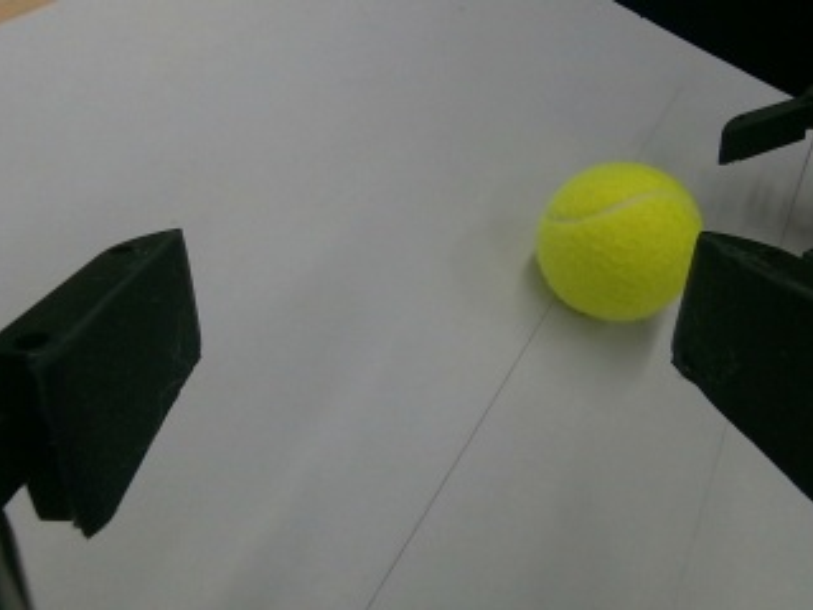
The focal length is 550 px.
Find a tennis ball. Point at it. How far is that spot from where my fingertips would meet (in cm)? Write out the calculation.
Where the fingertips would meet: at (425, 281), depth ≈ 10.8 cm
Tennis ball: at (621, 222), depth ≈ 20.8 cm
Forward = object depth − fingertip depth = 20.8 − 10.8 = 10.0 cm
Right of the fingertips ≈ 7.8 cm
Down from the fingertips ≈ -2.7 cm
Straight-line distance = √(forward² + right² + down²) = √(10.0² + 7.8² + (-2.7)²) = 13.0 cm
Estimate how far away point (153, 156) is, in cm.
25.0
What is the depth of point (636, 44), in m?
0.39
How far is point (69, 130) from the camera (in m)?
0.25
